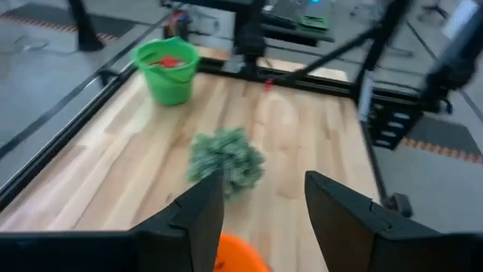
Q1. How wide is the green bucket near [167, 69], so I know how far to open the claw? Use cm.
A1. About 15.6 centimetres

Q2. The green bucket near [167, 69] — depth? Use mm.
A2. About 574 millimetres

